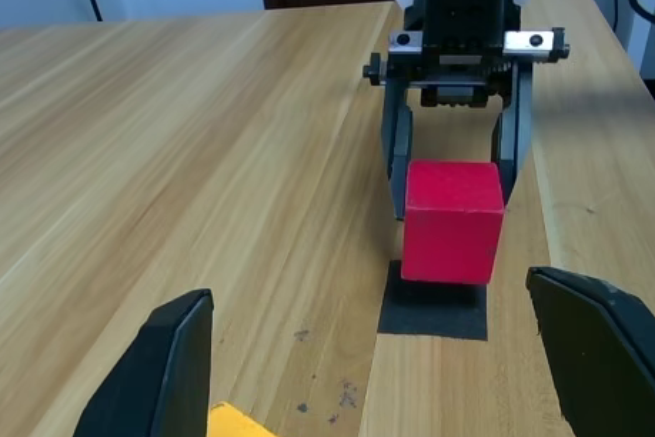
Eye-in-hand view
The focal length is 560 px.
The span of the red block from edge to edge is 4.0 cm.
